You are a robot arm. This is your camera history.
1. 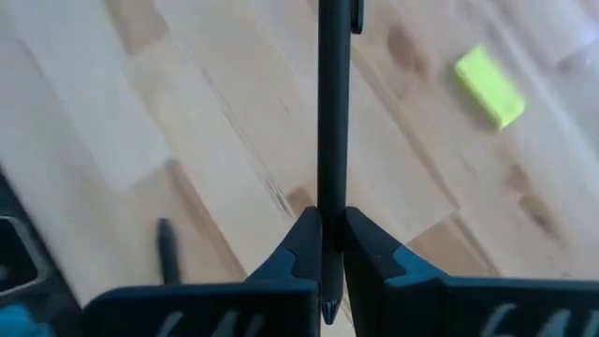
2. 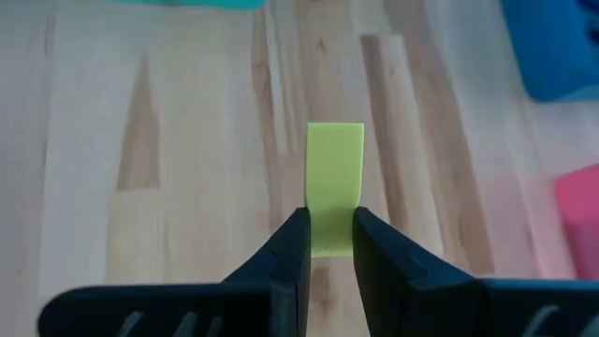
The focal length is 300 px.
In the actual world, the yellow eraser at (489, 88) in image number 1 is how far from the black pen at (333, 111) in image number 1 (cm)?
Estimated: 13.5 cm.

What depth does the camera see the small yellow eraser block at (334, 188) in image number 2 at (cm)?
About 9.5 cm from the camera.

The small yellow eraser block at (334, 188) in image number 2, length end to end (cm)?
I'd put the small yellow eraser block at (334, 188) in image number 2 at 4.3 cm.

